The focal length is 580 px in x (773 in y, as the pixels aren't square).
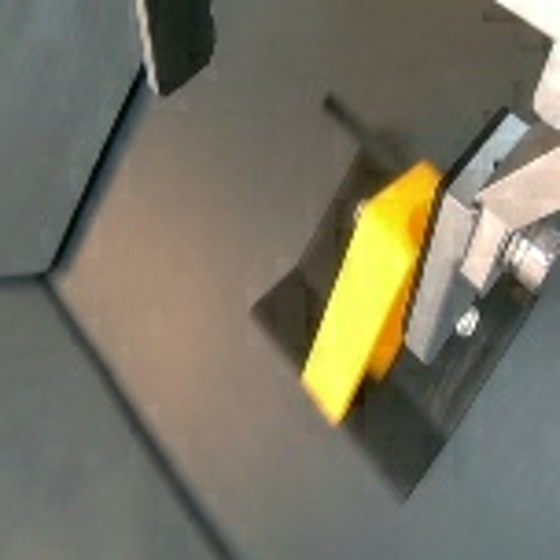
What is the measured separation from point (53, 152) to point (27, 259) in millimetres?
71

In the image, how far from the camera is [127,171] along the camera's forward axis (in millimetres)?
435

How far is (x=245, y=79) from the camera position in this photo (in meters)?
0.39

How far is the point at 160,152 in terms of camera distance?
42.2cm

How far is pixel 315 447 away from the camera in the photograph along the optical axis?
1.193ft

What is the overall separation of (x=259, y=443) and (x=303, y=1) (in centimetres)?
22.0

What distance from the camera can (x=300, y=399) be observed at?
0.37 metres

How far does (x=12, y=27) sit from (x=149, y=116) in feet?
0.34

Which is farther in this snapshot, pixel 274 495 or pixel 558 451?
pixel 274 495

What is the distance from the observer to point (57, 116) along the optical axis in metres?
0.42

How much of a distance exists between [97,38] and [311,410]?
9.75 inches

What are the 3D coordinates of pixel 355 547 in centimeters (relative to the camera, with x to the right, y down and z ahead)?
(4.6, 12.2, 35.0)

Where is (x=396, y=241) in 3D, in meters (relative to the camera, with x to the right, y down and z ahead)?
(0.048, -0.012, 0.241)

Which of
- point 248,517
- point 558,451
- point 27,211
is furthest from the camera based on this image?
point 27,211

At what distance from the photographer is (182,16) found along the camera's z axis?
155 millimetres

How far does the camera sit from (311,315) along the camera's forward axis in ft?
1.14

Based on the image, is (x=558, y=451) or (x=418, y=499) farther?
(x=418, y=499)

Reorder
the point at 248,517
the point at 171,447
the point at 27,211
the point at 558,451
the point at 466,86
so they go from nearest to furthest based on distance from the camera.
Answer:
the point at 558,451, the point at 466,86, the point at 248,517, the point at 171,447, the point at 27,211

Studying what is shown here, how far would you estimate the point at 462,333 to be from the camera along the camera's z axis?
320 millimetres

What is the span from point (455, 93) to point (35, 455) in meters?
0.33

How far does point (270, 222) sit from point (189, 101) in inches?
3.73

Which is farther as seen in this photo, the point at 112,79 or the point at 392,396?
the point at 112,79

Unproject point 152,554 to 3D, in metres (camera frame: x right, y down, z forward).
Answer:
(-0.084, 0.137, 0.377)
